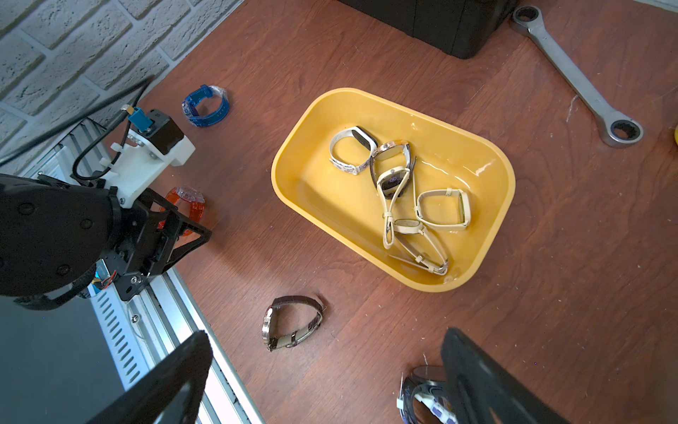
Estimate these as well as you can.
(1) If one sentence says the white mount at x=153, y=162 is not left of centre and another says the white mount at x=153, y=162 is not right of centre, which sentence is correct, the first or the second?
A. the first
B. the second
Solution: B
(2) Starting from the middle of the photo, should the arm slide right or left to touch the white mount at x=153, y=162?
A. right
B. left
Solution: B
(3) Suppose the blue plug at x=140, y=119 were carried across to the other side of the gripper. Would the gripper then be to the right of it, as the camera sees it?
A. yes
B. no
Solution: B
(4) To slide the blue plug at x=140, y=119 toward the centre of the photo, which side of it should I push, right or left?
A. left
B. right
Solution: A
